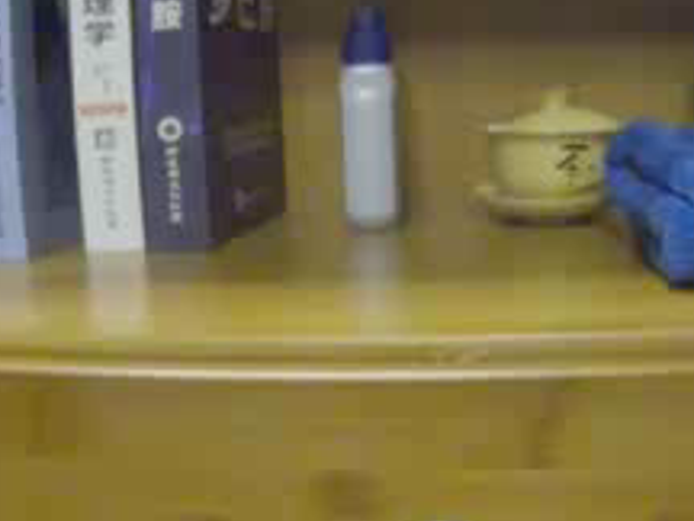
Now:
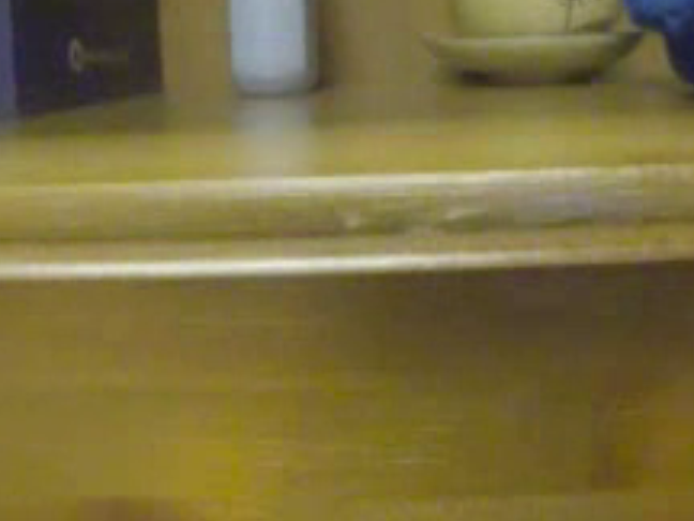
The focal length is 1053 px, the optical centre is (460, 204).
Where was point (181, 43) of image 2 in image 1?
[302, 178]
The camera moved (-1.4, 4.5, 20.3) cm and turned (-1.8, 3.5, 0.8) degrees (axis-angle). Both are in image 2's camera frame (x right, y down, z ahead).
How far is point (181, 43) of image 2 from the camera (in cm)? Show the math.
Match in image 1: (302, 178)
Lens distortion: too large to triangulate
Estimated depth ≈ 49.0 cm
